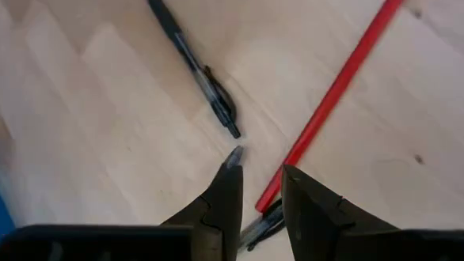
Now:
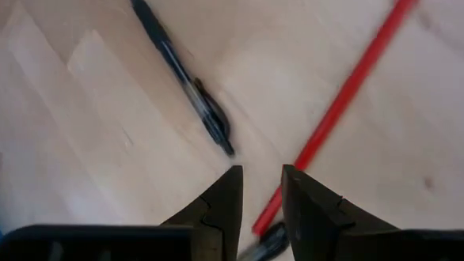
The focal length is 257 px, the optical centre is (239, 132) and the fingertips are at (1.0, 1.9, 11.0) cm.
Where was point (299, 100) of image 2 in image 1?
[302, 85]
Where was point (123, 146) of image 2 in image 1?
[133, 132]
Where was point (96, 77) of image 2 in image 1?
[110, 67]
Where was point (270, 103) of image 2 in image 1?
[275, 89]
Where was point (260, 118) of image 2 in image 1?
[265, 102]
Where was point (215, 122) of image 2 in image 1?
[223, 107]
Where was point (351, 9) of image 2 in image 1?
[350, 3]
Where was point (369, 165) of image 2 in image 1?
[365, 145]
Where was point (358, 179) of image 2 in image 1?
[354, 157]
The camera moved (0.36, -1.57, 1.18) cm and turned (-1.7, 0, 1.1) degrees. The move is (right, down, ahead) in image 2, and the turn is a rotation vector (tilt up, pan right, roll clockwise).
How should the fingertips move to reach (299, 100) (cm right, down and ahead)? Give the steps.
Same point in image 1: (302, 85)
Lens distortion: small
Corrected for the turn = (302, 85) rotated by (1.7, 0, -1.1) degrees = (301, 76)
Disparity in y = 76 − 100 = -24 px
Pixels from centre = 76 − 132 = -56 px
Depth = (focal length × move down − pixels from centre × move ahead) / disparity = (257 × (-1.57) − (-56) × 1.18) / (-24) = (-403.49 − (-66.08)) / (-24) = -337.41 / (-24) = 14.1 cm
Right of the camera = (x − centre x) × depth / focal length = (299 − 239) × 14.1 / 257 = 3.3 cm
Down from the camera = (y − centre y) × depth / focal length = (100 − 132) × 14.1 / 257 = -1.8 cm
Offset = (right, down, depth) − fingertips = (3.3, -1.8, 14.1) − (1.0, 1.9, 11.0) = (2.3, -3.7, 3.1) cm
Between the fingers? no
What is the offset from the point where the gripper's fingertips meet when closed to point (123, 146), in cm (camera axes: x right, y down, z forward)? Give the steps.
Same point in image 1: (133, 132)
Lens distortion: small
Corrected for the turn = (133, 132) rotated by (1.7, 0, -1.1) degrees = (133, 126)
Disparity in y = 126 − 146 = -20 px
Pixels from centre = 126 − 132 = -6 px
Depth = (focal length × move down − pixels from centre × move ahead) / disparity = (257 × (-1.57) − (-6) × 1.18) / (-20) = (-403.49 − (-7.08)) / (-20) = -396.41 / (-20) = 19.8 cm
Right of the camera = (x − centre x) × depth / focal length = (123 − 239) × 19.8 / 257 = -8.9 cm
Down from the camera = (y − centre y) × depth / focal length = (146 − 132) × 19.8 / 257 = 1.1 cm
Offset = (right, down, depth) − fingertips = (-8.9, 1.1, 19.8) − (1.0, 1.9, 11.0) = (-9.9, -0.8, 8.8) cm
Between the fingers? no
